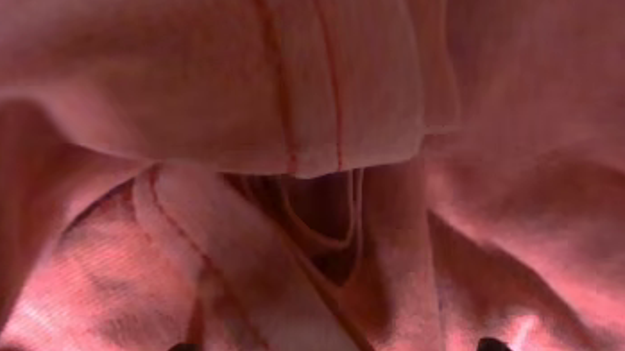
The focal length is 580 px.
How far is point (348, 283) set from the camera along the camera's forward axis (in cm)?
11.8

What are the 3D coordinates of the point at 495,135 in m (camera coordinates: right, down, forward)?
(0.036, -0.008, 0.112)

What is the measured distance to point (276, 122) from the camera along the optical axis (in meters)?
0.085

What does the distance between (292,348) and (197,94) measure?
52 millimetres

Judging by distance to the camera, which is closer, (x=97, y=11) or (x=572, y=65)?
(x=97, y=11)

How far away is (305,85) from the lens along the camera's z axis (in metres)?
0.084

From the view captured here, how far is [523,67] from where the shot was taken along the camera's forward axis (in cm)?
10.7

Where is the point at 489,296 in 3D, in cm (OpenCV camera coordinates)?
(3.7, 2.5, 11.9)

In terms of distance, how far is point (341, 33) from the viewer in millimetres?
82

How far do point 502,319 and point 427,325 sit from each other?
16mm

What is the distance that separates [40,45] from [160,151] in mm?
21

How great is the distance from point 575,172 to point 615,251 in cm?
1.7

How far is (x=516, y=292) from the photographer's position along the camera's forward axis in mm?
117

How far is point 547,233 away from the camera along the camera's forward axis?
0.114 m

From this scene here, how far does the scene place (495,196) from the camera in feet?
0.381

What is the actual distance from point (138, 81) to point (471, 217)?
71mm

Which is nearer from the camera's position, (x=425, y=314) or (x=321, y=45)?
(x=321, y=45)

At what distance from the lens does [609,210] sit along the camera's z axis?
0.366ft

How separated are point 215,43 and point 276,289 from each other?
4.8 centimetres

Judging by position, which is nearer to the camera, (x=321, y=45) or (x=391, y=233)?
(x=321, y=45)

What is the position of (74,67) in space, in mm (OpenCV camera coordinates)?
(-33, -15, 81)
